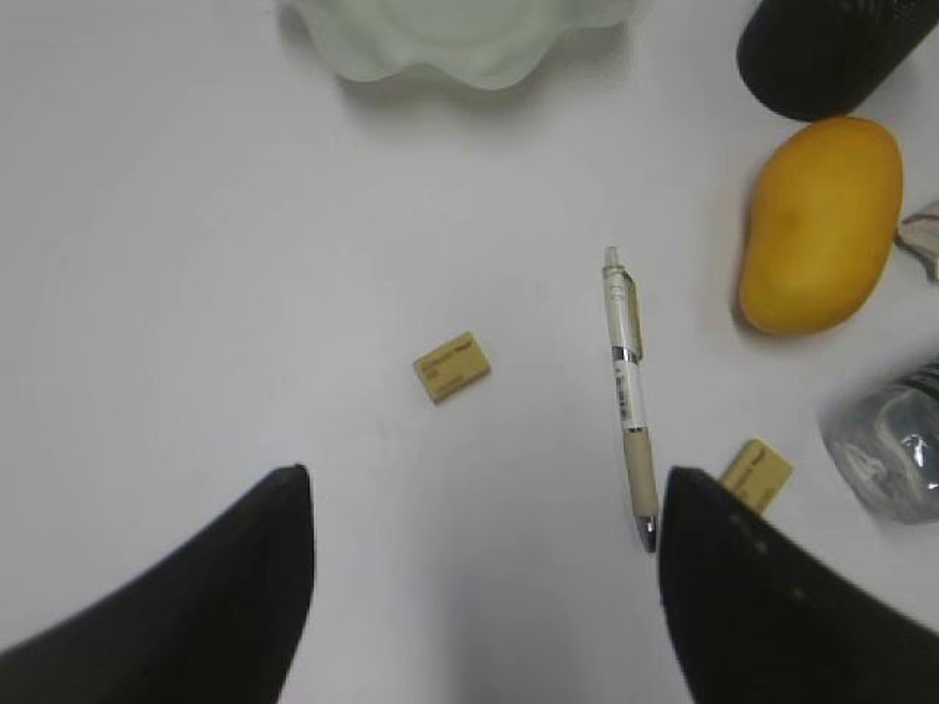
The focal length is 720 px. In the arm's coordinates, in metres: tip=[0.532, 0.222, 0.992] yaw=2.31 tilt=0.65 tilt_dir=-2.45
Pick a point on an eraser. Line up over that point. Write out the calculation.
Eraser: pixel (452, 365)
Where the gripper would land: (457, 528)
Gap right in the picture: about -0.004 m
Gap up in the picture: about 0.073 m
Picture right, in the arm's axes = (cos(yaw), sin(yaw)) = (cos(2.31), sin(2.31)) = (-0.674, 0.739)
Picture up, in the arm's axes = (-sin(yaw), cos(yaw)) = (-0.739, -0.674)
Move = gap right * picture right + gap up * picture up = -0.004 * (-0.674, 0.739) + 0.073 * (-0.739, -0.674) = (-0.051, -0.052) m
Goal = tip + move = (0.532, 0.222) + (-0.051, -0.052) = (0.481, 0.170) m
Length of the move = sqrt((-0.051)^2 + (-0.052)^2) = 0.073 m
Lined up to begin with (within 0.02 m)? 0.073 >= 0.02, so no
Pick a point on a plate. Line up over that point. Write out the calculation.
Plate: pixel (455, 38)
Where the gripper would land: (457, 528)
Gap right in the picture: about -0.005 m
Gap up in the picture: about 0.257 m
Picture right, in the arm's axes = (cos(yaw), sin(yaw)) = (cos(2.31), sin(2.31)) = (-0.674, 0.739)
Picture up, in the arm's axes = (-sin(yaw), cos(yaw)) = (-0.739, -0.674)
Move = gap right * picture right + gap up * picture up = -0.005 * (-0.674, 0.739) + 0.257 * (-0.739, -0.674) = (-0.187, -0.177) m
Goal = tip + move = (0.532, 0.222) + (-0.187, -0.177) = (0.345, 0.045) m
Length of the move = sqrt((-0.187)^2 + (-0.177)^2) = 0.257 m
Lined up to begin with (within 0.02 m)? 0.257 >= 0.02, so no
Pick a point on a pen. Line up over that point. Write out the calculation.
Pen: pixel (625, 390)
Where the gripper would land: (457, 528)
Gap right in the picture: about 0.078 m
Gap up in the picture: about 0.063 m
Picture right, in the arm's axes = (cos(yaw), sin(yaw)) = (cos(2.31), sin(2.31)) = (-0.674, 0.739)
Picture up, in the arm's axes = (-sin(yaw), cos(yaw)) = (-0.739, -0.674)
Move = gap right * picture right + gap up * picture up = 0.078 * (-0.674, 0.739) + 0.063 * (-0.739, -0.674) = (-0.099, 0.015) m
Goal = tip + move = (0.532, 0.222) + (-0.099, 0.015) = (0.433, 0.237) m
Length of the move = sqrt((-0.099)^2 + 0.015^2) = 0.100 m
Lined up to begin with (within 0.02 m)? 0.100 >= 0.02, so no
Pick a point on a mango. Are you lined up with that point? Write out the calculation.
Mango: pixel (820, 223)
Where the gripper would land: (457, 528)
Gap right in the picture: about 0.157 m
Gap up in the picture: about 0.132 m
Picture right, in the arm's axes = (cos(yaw), sin(yaw)) = (cos(2.31), sin(2.31)) = (-0.674, 0.739)
Picture up, in the arm's axes = (-sin(yaw), cos(yaw)) = (-0.739, -0.674)
Move = gap right * picture right + gap up * picture up = 0.157 * (-0.674, 0.739) + 0.132 * (-0.739, -0.674) = (-0.203, 0.027) m
Goal = tip + move = (0.532, 0.222) + (-0.203, 0.027) = (0.329, 0.249) m
Length of the move = sqrt((-0.203)^2 + 0.027^2) = 0.205 m
Lined up (within 0.02 m)? 0.205 >= 0.02, so no
